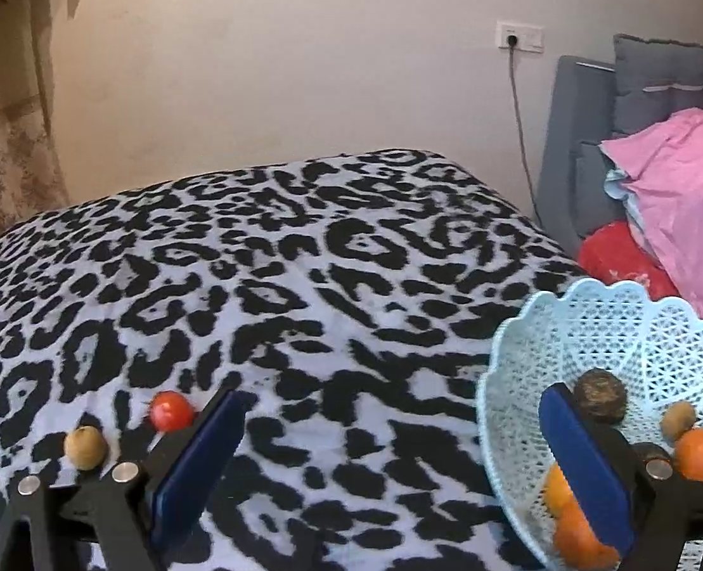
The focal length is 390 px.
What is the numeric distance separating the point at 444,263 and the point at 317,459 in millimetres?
198

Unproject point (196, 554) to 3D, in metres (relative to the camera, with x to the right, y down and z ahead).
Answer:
(-0.083, 0.137, 0.154)

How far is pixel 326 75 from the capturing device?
1.01m

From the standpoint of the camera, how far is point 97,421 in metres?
0.21

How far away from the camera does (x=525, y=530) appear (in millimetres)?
119

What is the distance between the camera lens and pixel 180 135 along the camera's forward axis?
1.03 m

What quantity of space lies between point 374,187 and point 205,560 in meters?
0.40

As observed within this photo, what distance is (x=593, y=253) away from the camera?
3.515ft

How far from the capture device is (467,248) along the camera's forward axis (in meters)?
0.34

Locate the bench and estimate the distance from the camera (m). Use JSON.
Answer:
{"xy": [282, 268], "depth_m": 0.325}

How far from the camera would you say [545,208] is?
129.8cm

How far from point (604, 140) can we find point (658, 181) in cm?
30.0

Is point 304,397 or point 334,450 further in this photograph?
point 304,397

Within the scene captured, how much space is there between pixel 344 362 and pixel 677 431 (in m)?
0.23

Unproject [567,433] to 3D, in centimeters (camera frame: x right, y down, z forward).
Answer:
(5.6, 3.9, 8.5)

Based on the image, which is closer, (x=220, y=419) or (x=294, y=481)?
(x=220, y=419)

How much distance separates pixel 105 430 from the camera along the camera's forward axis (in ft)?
0.68

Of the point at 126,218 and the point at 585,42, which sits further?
the point at 585,42
